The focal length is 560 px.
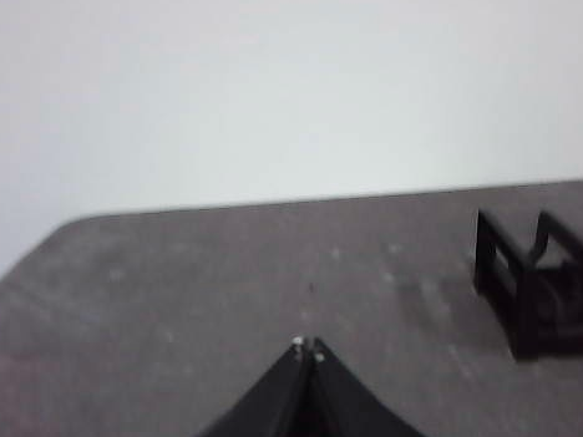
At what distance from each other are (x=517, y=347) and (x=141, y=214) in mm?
556

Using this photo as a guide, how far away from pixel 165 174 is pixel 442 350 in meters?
0.49

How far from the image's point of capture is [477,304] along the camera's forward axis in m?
0.50

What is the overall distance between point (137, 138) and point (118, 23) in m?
0.14

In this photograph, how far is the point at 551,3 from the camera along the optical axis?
71.6 cm

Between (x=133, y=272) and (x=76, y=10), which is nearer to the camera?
(x=133, y=272)

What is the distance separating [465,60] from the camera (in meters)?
0.74

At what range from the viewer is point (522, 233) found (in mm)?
631

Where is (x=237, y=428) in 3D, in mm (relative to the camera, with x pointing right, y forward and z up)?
(-9, 88, -33)

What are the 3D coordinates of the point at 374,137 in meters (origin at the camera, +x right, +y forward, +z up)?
(0.113, 0.777, 0.111)

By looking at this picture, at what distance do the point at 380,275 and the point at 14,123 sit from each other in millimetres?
531

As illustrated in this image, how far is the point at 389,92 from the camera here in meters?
0.76

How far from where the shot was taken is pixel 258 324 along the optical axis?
19.54 inches

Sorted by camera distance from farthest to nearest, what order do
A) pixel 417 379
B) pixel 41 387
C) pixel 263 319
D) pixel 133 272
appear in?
1. pixel 133 272
2. pixel 263 319
3. pixel 41 387
4. pixel 417 379

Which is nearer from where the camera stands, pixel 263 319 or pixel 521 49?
pixel 263 319

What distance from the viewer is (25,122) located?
76.9 cm

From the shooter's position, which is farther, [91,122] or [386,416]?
[91,122]

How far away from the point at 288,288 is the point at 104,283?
20.0 centimetres

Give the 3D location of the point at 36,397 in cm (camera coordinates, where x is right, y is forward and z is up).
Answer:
(-19.0, 42.5, -13.4)

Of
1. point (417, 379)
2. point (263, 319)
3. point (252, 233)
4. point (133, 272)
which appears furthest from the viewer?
point (252, 233)

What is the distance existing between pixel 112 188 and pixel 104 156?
1.83 inches

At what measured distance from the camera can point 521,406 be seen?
367 mm

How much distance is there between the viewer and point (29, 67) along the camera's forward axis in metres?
0.75
